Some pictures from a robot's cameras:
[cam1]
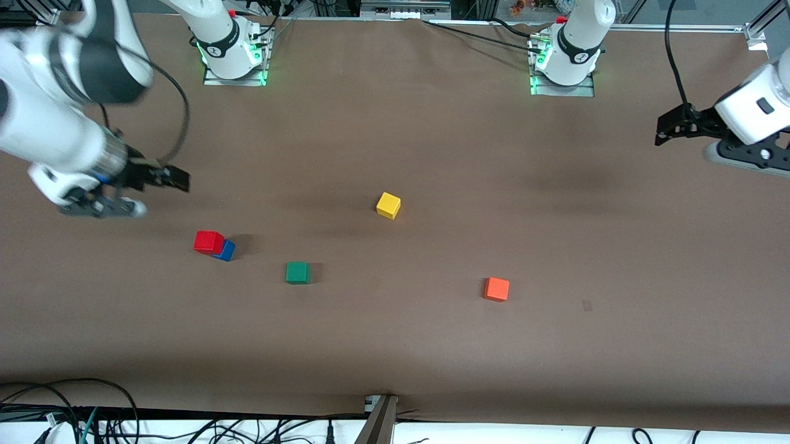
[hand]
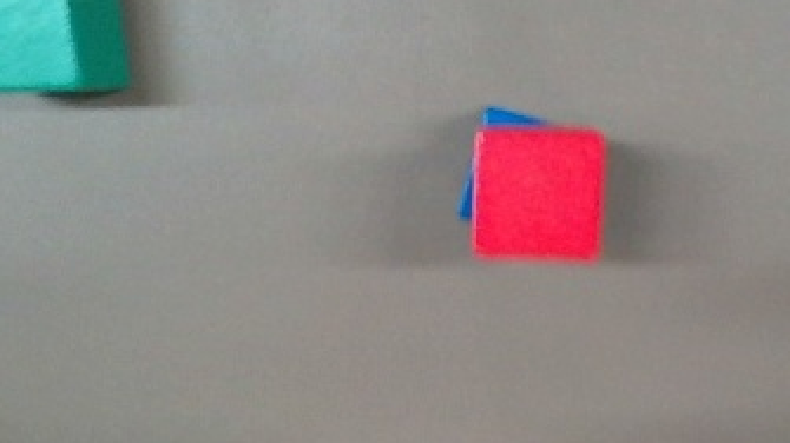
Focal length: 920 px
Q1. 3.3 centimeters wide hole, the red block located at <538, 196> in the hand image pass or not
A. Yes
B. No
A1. B

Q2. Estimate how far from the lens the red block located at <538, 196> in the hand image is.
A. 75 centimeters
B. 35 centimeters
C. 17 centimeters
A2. B

